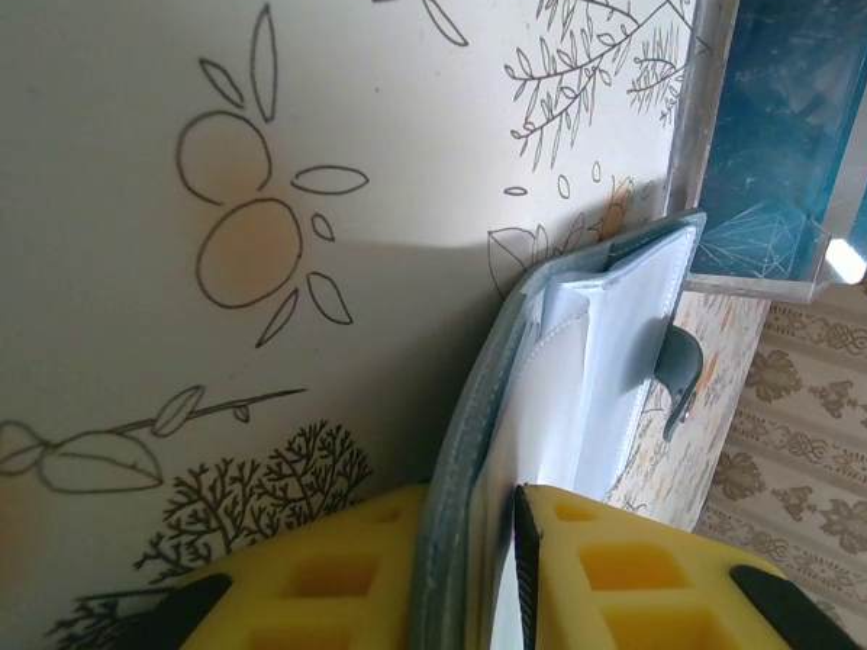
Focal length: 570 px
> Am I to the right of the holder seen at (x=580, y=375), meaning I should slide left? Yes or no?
no
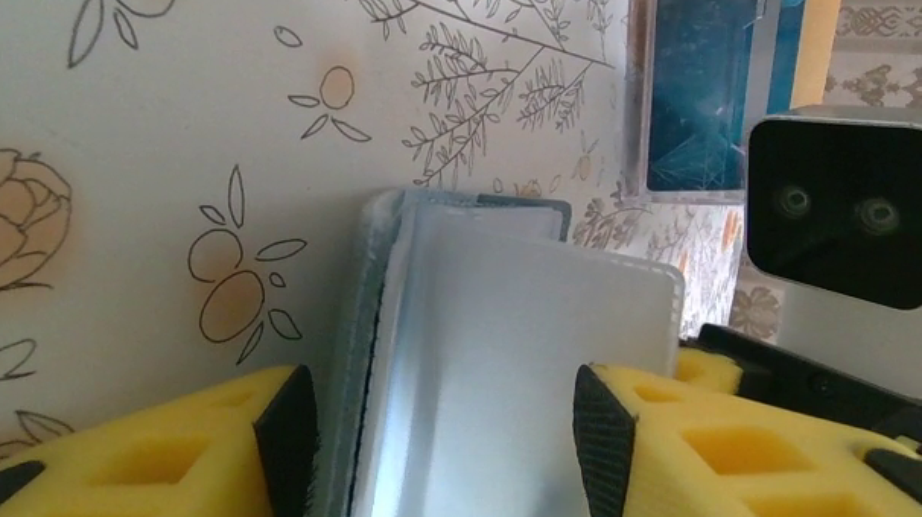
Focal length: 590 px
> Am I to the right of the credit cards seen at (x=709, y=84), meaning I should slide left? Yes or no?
no
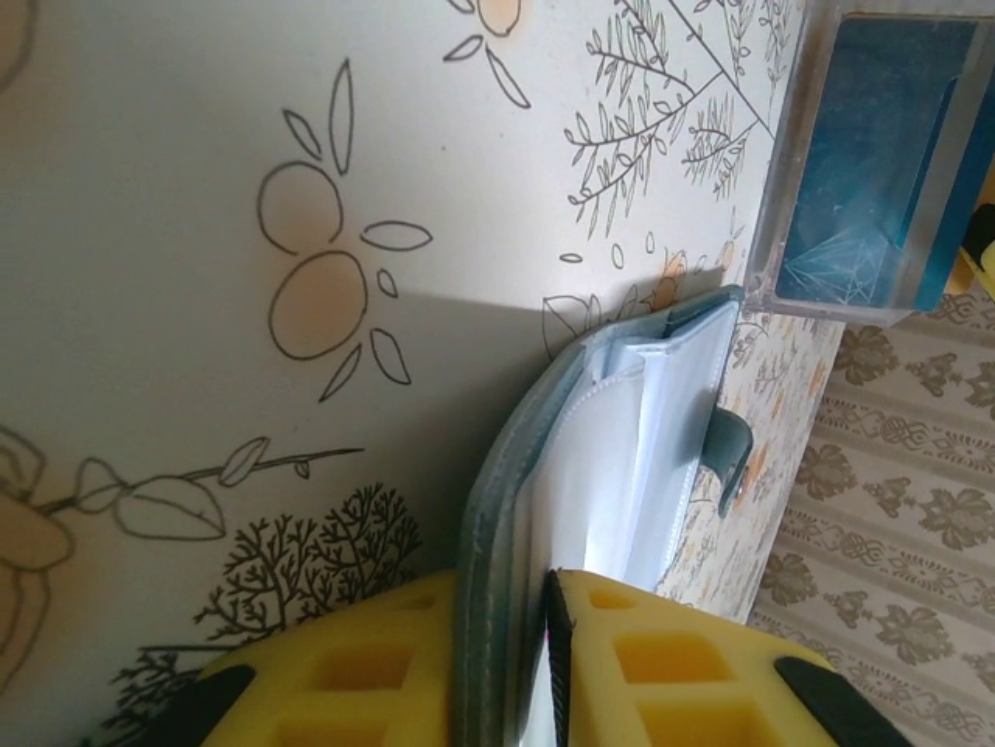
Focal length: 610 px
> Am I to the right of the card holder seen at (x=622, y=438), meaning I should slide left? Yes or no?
no
